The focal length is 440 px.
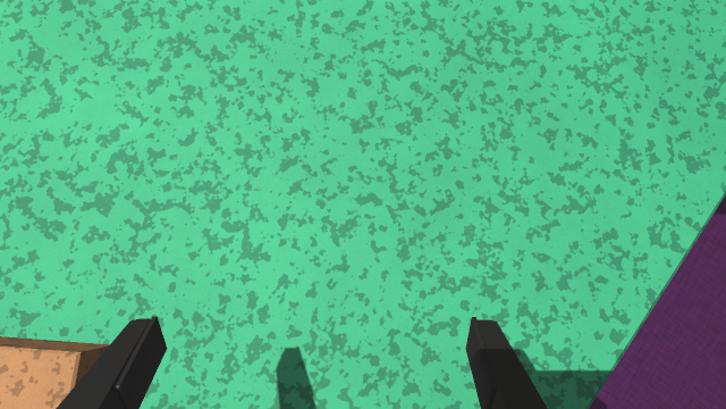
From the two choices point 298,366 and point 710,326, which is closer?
point 298,366

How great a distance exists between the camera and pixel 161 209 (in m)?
0.169

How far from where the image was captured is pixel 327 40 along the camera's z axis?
0.183 m

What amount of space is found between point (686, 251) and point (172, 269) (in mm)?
195

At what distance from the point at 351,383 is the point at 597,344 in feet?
0.299

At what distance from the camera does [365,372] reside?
0.160 m

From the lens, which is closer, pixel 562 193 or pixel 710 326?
pixel 562 193

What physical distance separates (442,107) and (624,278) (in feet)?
0.312

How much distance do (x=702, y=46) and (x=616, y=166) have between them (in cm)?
6.7

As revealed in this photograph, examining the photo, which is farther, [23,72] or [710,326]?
[710,326]

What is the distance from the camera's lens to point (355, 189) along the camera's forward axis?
0.172m

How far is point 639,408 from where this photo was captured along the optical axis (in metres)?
0.904

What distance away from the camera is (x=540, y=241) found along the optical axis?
170mm

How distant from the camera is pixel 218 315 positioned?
0.163 m

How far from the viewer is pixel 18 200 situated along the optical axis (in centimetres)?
16.9

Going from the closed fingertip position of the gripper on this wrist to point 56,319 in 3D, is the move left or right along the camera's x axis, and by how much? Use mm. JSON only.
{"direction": "left", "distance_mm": 100}

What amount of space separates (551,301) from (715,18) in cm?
14.1

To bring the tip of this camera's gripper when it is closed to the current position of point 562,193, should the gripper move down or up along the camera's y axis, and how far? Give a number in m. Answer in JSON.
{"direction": "up", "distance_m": 0.034}

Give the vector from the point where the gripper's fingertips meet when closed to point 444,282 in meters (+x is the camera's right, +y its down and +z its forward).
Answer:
(0.041, -0.001, 0.061)

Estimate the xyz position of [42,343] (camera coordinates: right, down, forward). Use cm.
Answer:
(-10.9, 4.7, 15.1)

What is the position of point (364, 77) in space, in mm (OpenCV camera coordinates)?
(1, -51, 181)

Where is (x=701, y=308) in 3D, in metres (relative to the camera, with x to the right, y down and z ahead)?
(0.718, 0.220, 0.943)

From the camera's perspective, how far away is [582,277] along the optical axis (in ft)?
0.550

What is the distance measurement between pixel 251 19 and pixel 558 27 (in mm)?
128

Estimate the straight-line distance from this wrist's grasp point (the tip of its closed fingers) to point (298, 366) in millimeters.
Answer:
62
